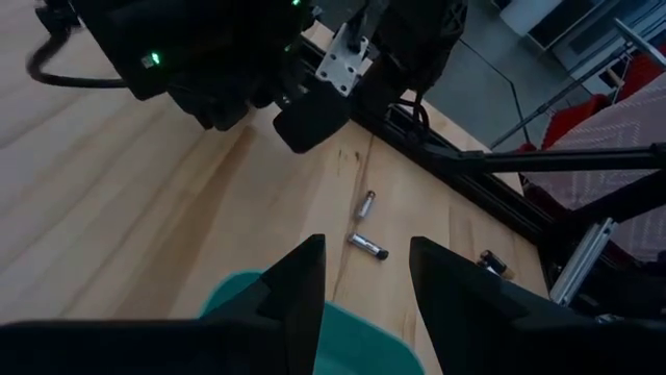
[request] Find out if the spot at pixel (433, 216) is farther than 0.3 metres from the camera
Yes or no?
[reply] yes
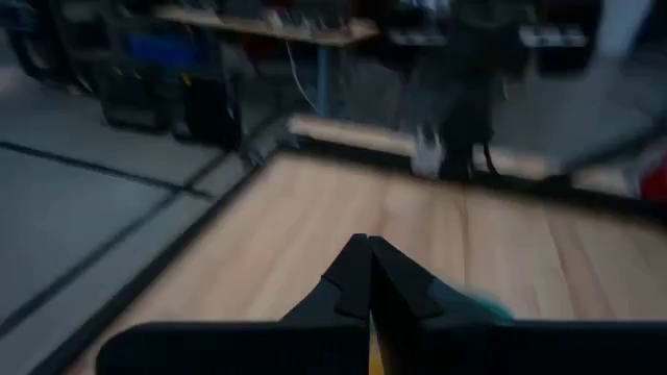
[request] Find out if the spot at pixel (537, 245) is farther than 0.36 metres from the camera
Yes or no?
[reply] yes
